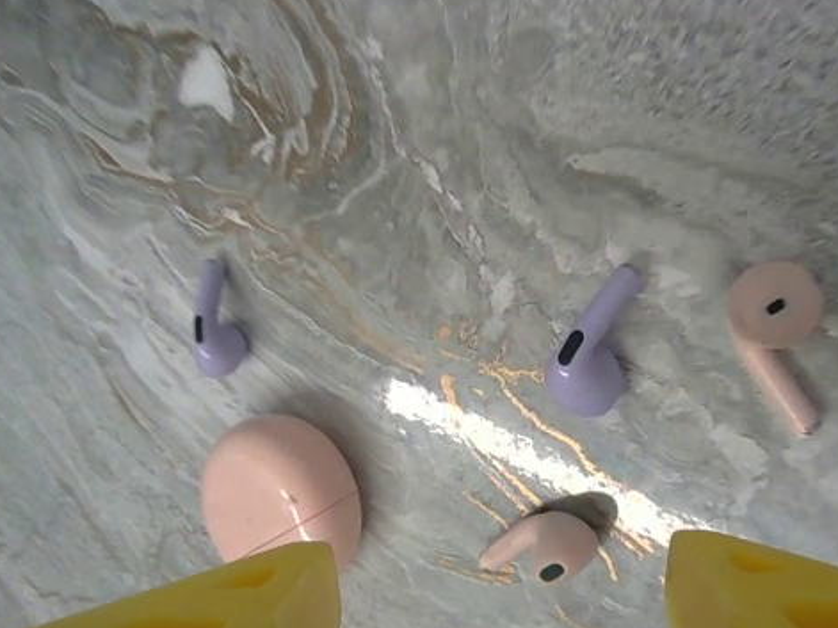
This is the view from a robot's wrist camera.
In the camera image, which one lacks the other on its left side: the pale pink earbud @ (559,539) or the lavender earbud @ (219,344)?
the lavender earbud
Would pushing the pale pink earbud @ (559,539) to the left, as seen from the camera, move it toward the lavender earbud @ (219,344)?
yes
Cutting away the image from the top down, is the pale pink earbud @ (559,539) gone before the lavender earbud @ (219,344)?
no
